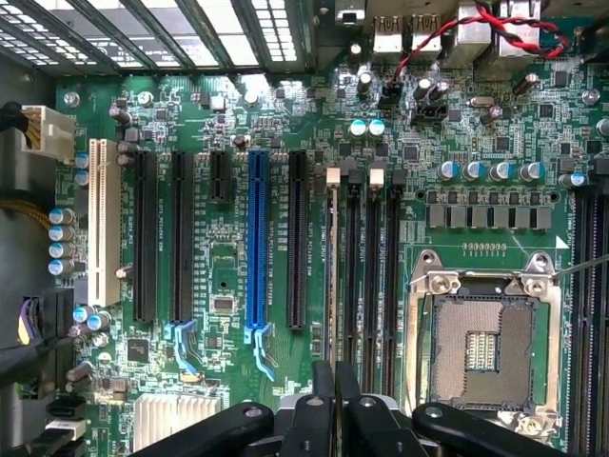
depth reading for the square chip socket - 191 millimeters
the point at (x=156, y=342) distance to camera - 205 millimeters
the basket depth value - not found
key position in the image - not in view
